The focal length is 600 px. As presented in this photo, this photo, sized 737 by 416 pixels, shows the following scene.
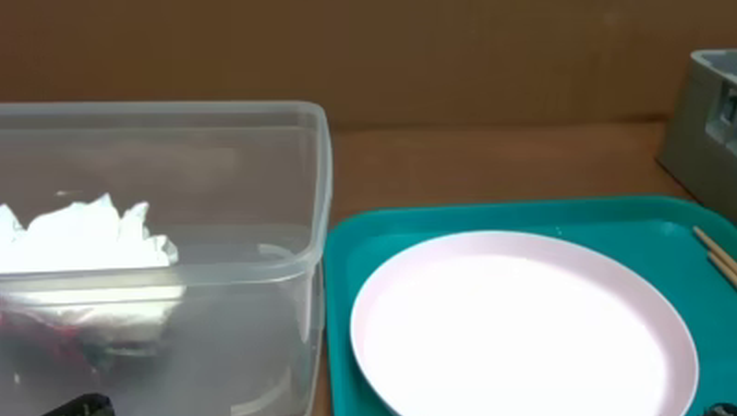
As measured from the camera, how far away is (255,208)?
1.370 ft

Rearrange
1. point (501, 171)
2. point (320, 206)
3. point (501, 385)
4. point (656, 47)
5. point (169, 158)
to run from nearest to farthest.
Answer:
1. point (320, 206)
2. point (501, 385)
3. point (169, 158)
4. point (501, 171)
5. point (656, 47)

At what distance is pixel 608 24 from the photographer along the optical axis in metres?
0.588

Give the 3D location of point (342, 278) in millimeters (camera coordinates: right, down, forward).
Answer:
(-16, 46, 397)

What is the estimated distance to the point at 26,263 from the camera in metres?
0.320

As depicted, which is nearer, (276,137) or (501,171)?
(276,137)

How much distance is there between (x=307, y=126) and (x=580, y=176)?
27.6cm

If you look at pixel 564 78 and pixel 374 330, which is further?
pixel 564 78

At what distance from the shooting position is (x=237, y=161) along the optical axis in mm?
397

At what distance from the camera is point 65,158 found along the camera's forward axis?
392 mm

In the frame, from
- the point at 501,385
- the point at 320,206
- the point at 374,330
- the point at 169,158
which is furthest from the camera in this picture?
the point at 169,158

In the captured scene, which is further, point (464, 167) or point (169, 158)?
point (464, 167)

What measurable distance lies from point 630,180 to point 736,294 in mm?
169

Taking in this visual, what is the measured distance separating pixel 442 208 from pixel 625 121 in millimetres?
316

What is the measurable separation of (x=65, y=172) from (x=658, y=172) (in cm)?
48.4

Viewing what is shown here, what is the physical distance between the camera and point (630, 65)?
61.0 centimetres

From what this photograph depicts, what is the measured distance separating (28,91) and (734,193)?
2.054 ft

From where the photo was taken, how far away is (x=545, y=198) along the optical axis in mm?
497

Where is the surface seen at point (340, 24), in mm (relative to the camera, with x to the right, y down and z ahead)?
(-25, -171, 568)

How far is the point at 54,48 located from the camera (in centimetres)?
56.1

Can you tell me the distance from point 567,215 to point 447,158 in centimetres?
14.3

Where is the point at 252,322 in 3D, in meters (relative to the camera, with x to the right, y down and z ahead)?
(-0.047, 0.046, 0.246)

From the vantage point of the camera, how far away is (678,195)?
502 millimetres
